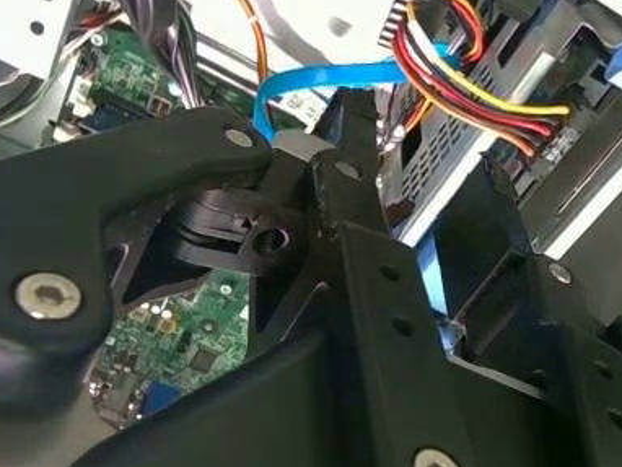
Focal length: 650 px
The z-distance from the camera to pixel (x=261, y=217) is 11.3 cm.
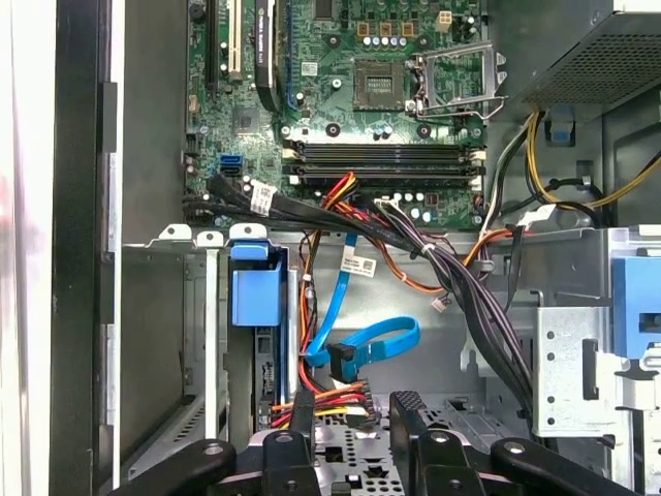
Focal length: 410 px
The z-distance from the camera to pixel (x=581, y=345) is 19.0 cm.
